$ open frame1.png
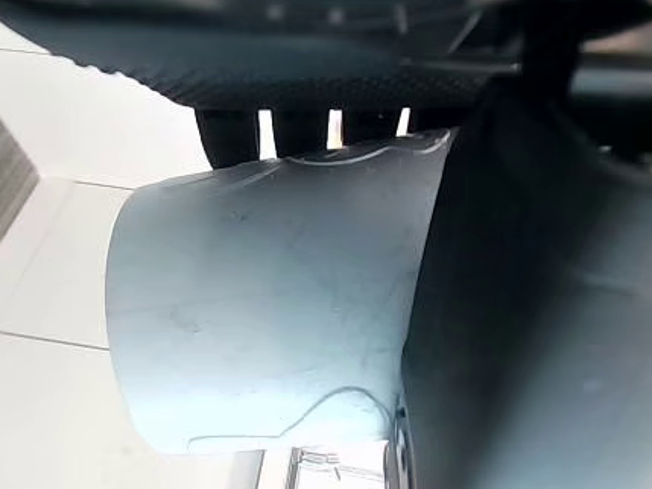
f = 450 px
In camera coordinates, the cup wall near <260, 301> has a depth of 0.078 m.
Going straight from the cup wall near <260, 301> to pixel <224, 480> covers 0.898 m.
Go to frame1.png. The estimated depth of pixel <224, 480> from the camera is 0.844 m.
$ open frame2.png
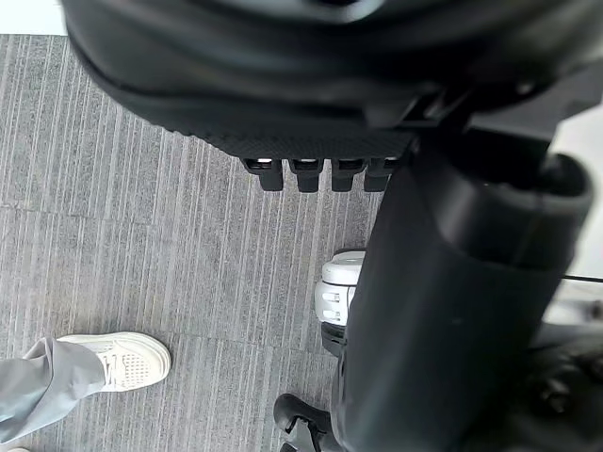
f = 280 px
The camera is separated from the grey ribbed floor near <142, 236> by 0.647 m.
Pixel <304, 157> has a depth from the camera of 0.081 m.
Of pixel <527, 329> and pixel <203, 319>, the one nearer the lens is pixel <527, 329>.
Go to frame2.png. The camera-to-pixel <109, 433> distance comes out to 0.650 m.
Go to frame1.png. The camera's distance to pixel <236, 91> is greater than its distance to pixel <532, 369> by 0.027 m.
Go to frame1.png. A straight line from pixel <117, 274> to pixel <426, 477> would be 0.063 m long.
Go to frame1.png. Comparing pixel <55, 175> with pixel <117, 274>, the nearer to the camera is pixel <117, 274>.
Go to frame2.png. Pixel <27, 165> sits 0.658 m from the camera.
